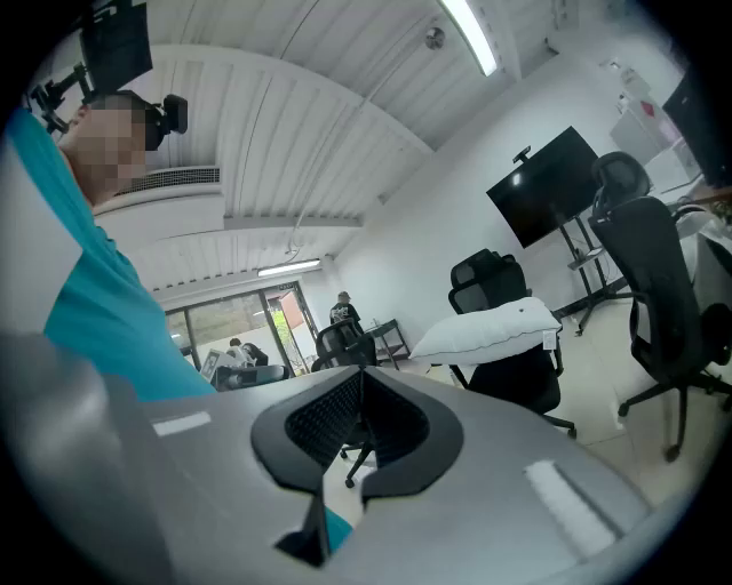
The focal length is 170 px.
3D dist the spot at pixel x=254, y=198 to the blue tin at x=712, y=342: not visible
